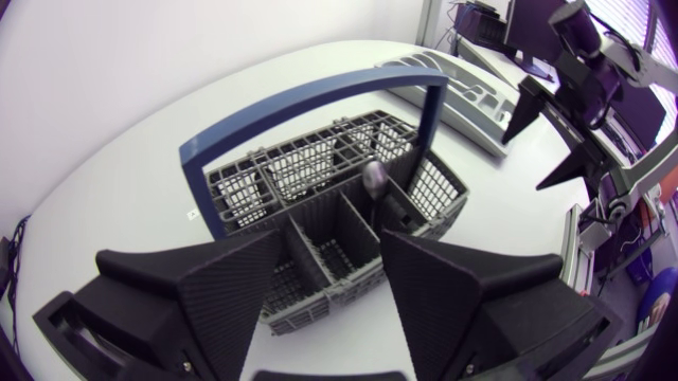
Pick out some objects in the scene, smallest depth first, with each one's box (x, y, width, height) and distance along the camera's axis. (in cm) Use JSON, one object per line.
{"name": "metal spoon", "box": [362, 160, 26, 70], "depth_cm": 21.8}
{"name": "gray dishwasher cutlery basket", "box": [376, 51, 139, 107], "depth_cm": 45.7}

